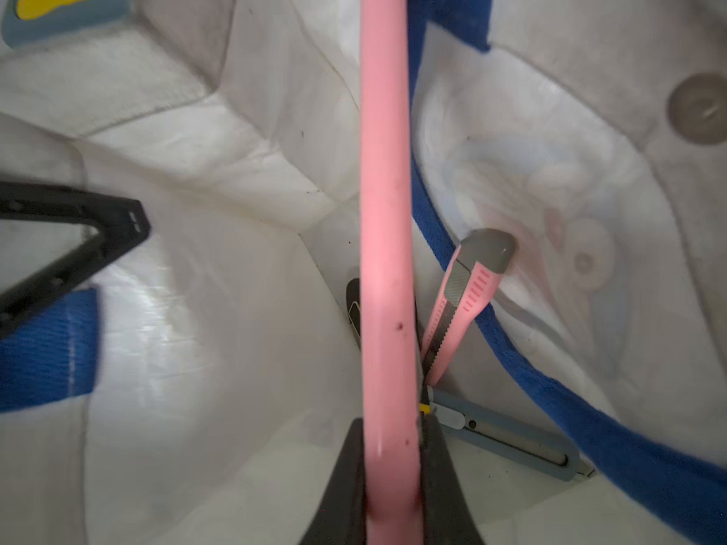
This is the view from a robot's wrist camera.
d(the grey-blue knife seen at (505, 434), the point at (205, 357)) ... 21.6 cm
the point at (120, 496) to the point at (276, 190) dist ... 14.5 cm
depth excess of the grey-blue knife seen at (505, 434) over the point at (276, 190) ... 4.9 cm
